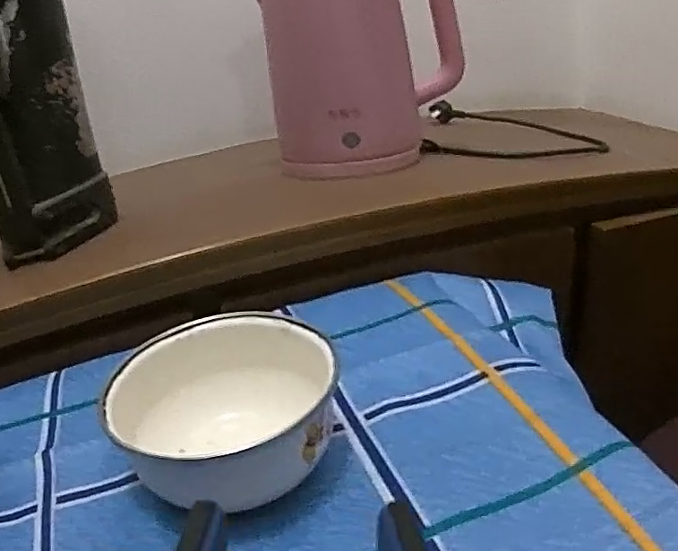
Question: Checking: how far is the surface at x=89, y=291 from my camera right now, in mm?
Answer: 349 millimetres

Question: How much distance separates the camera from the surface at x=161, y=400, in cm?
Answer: 25.4 centimetres

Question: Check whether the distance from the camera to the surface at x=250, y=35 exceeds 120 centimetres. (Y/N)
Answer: N

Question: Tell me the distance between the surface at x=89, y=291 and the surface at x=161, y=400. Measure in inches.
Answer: 5.4 inches

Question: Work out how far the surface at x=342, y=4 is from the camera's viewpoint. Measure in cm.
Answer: 45.3 centimetres

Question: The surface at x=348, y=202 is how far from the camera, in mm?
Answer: 431 millimetres

